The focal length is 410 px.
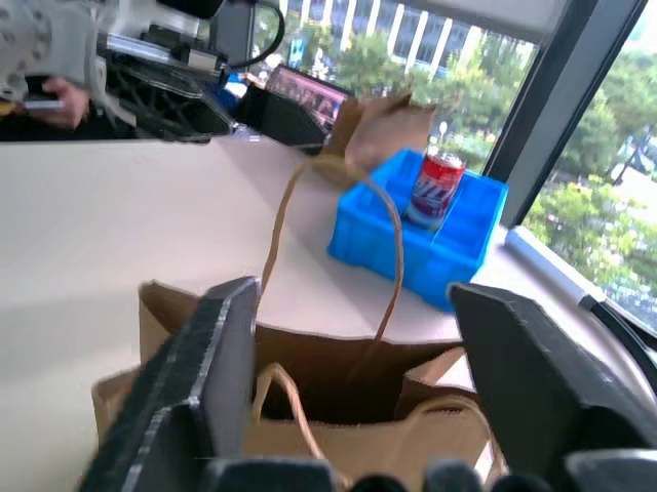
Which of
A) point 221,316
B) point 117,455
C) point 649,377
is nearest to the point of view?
point 117,455

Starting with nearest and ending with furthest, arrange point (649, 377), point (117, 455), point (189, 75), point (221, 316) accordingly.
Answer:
point (117, 455), point (221, 316), point (189, 75), point (649, 377)

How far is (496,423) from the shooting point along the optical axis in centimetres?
8.3

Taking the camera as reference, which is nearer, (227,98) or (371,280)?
(227,98)

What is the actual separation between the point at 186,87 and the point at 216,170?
1.602 feet

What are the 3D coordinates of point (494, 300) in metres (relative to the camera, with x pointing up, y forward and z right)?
(-0.012, 0.085, 0.036)

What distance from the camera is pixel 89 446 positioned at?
0.934 feet

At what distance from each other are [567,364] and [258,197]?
573 mm

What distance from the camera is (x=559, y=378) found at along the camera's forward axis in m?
0.065

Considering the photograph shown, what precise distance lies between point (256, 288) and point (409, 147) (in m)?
0.727

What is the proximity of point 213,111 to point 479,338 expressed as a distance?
0.148 m

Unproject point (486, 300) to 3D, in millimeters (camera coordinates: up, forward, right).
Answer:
(-12, 88, 36)

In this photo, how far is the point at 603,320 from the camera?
51.5 centimetres

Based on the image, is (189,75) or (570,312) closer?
(189,75)

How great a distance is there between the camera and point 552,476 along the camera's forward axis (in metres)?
0.066

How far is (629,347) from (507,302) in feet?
1.715

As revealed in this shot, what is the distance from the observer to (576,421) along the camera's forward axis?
6.3cm

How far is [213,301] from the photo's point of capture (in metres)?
0.080

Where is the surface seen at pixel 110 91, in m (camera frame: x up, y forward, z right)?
(0.084, 0.218, -0.116)

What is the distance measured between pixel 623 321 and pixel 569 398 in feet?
1.826

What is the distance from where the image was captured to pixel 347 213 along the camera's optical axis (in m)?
0.489

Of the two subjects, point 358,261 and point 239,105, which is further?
point 358,261

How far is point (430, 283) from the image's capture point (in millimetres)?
479
